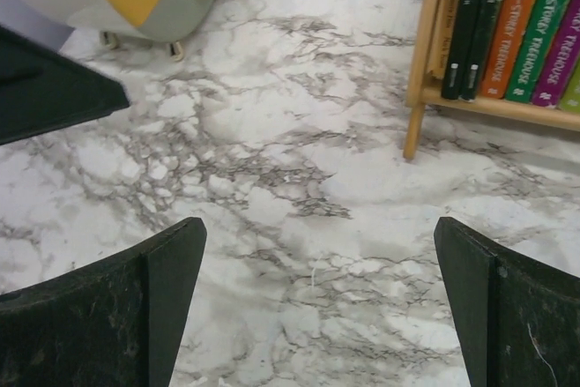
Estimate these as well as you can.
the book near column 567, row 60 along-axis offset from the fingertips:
197 mm
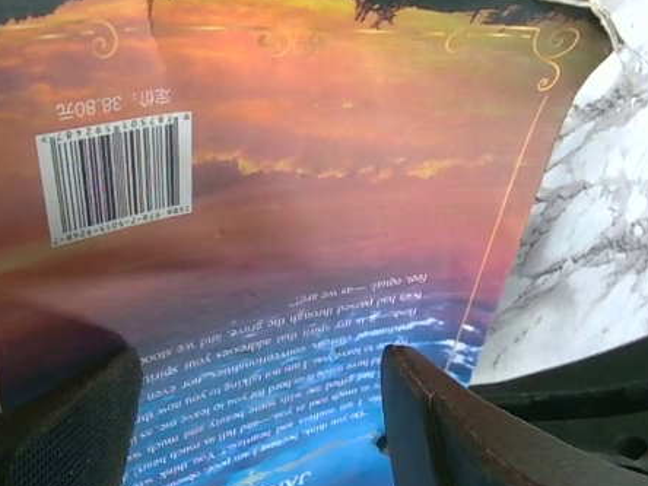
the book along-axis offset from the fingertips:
16 mm
